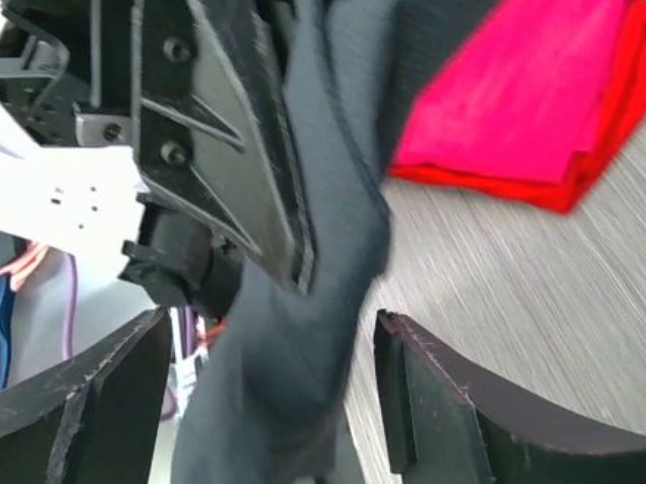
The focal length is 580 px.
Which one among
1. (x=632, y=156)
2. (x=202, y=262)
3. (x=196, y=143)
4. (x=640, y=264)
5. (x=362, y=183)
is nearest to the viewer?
(x=362, y=183)

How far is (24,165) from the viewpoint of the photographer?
0.428 metres

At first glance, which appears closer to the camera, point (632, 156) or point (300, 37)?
point (300, 37)

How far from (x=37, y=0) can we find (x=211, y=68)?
127 millimetres

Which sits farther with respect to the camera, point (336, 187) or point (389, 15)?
point (336, 187)

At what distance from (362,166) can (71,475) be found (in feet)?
0.227

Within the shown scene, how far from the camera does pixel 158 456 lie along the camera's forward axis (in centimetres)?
54.1

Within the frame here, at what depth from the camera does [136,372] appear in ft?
0.369

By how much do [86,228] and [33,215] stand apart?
0.131 feet

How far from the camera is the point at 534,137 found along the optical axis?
18.18 inches

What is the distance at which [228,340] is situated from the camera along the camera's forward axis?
0.505ft

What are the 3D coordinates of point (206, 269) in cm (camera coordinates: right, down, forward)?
(-10.4, 2.5, 51.0)

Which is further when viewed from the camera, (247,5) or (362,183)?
(247,5)

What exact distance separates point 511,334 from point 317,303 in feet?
1.121

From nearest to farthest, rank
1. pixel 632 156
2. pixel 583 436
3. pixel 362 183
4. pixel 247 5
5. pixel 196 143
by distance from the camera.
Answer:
1. pixel 583 436
2. pixel 362 183
3. pixel 247 5
4. pixel 196 143
5. pixel 632 156

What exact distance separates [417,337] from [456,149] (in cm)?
38.9

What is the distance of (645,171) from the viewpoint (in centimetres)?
43.4

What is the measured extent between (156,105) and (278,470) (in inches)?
4.17

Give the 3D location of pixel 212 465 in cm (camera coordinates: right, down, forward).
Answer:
(-3.1, 6.2, 15.6)

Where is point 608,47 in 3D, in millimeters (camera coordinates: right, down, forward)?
(222, -151, 465)

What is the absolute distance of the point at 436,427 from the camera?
0.102 metres

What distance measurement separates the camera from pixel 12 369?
728mm

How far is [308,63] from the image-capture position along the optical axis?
10.7 cm
